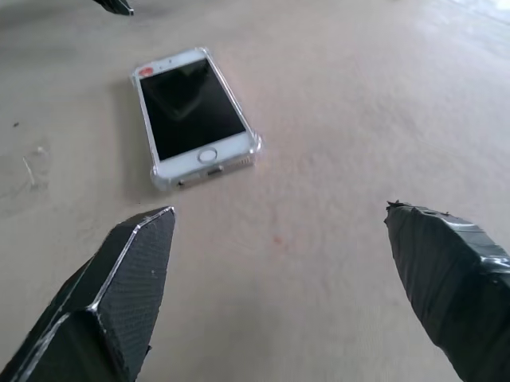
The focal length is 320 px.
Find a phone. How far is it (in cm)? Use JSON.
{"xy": [201, 135], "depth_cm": 18.8}
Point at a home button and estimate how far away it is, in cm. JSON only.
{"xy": [208, 155], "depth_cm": 17.7}
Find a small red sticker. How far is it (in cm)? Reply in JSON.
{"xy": [147, 71], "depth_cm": 23.7}
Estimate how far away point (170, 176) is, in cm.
17.4
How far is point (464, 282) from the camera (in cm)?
6.5
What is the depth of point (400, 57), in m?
0.216
